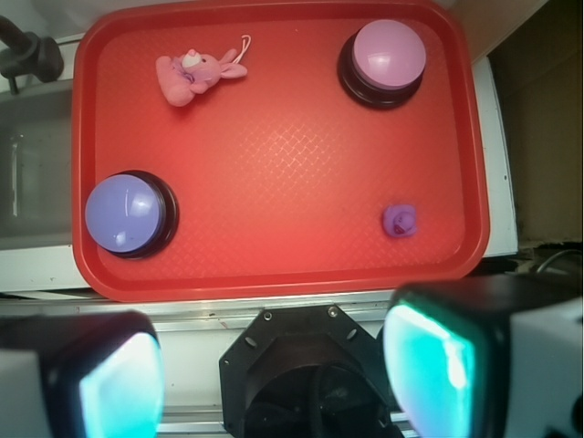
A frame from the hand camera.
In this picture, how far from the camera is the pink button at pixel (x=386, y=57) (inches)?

11

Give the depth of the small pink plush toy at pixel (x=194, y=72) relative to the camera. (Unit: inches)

11

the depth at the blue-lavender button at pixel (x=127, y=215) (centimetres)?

26

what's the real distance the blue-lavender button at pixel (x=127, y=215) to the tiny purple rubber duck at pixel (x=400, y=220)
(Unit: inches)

10

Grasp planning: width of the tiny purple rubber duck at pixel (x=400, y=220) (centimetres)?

3

